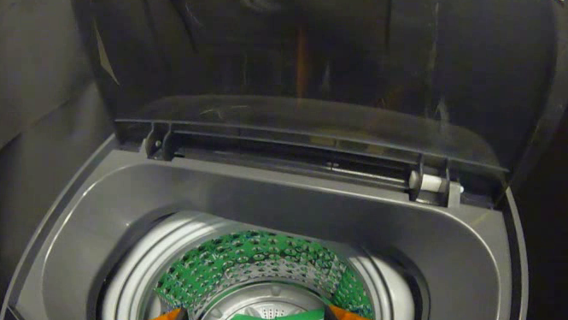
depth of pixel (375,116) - 8 in
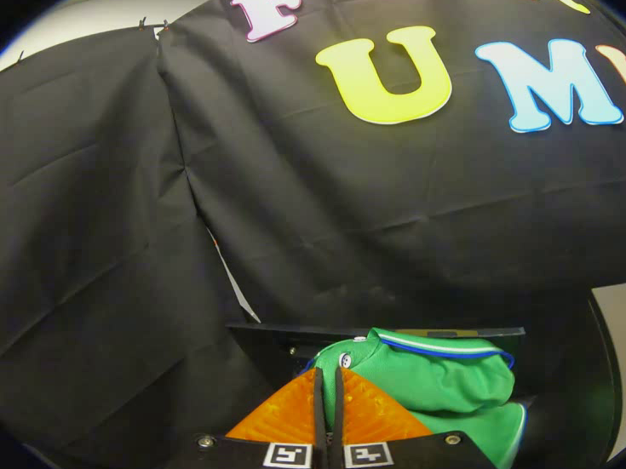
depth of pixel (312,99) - 25 in
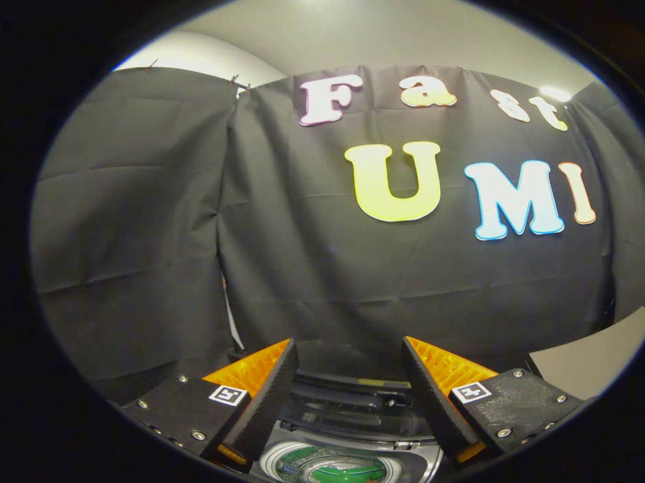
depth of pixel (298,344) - 26 in
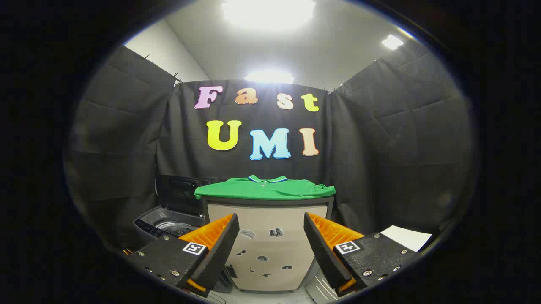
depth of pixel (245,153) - 46 in
